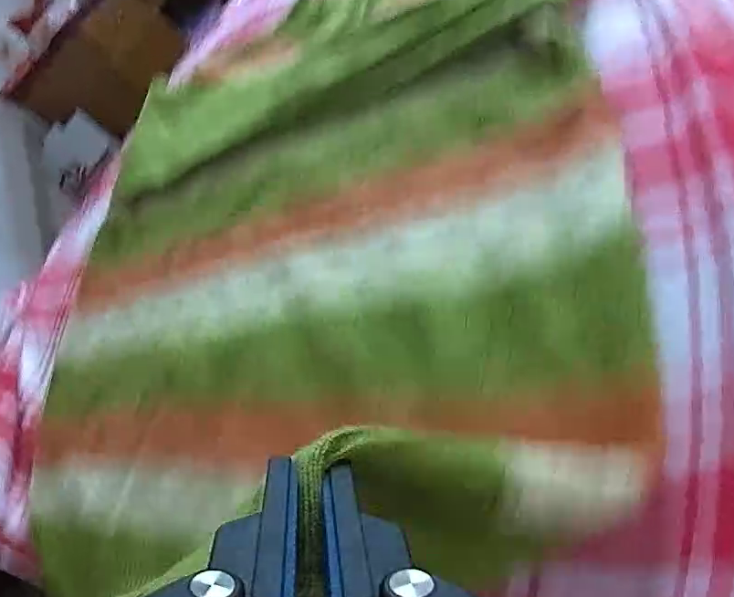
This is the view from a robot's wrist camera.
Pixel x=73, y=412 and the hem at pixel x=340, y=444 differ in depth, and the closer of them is the hem at pixel x=340, y=444.
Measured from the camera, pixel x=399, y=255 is 25 centimetres away.
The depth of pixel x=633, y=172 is 20 centimetres.
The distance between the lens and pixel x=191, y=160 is 42 centimetres.
